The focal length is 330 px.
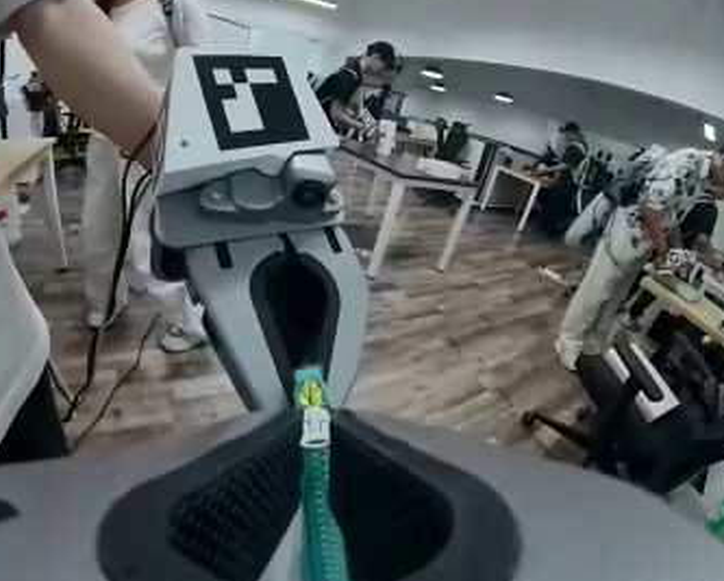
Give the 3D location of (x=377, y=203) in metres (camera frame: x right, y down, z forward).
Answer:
(0.180, -0.962, 3.556)

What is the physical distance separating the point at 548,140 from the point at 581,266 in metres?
1.881

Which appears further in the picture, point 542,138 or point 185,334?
point 542,138

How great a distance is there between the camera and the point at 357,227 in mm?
2975

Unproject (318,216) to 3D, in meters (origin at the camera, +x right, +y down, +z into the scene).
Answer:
(-0.023, -0.040, 0.170)

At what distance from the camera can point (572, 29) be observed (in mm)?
2805

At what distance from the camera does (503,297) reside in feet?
8.321

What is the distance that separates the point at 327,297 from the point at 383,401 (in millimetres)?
1331

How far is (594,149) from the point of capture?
12.283ft

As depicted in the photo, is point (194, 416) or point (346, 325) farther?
point (194, 416)

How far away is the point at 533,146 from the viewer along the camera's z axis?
437.7cm

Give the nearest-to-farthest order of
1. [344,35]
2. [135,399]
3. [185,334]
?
[135,399] < [185,334] < [344,35]

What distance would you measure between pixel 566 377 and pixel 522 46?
13.059 ft

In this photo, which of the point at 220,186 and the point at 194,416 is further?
the point at 194,416

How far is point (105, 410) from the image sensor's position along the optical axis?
0.949 m

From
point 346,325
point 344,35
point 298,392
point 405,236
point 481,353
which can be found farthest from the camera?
point 344,35

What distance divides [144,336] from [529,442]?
1.796m

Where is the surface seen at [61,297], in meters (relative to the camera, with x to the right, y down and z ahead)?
(-1.505, 0.071, 1.265)

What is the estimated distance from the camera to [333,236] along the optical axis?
182 millimetres

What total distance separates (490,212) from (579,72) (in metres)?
2.314

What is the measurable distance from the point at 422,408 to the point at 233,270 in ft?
4.660

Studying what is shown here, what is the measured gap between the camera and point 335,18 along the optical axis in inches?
176.46

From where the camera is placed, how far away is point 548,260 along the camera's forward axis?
3600mm
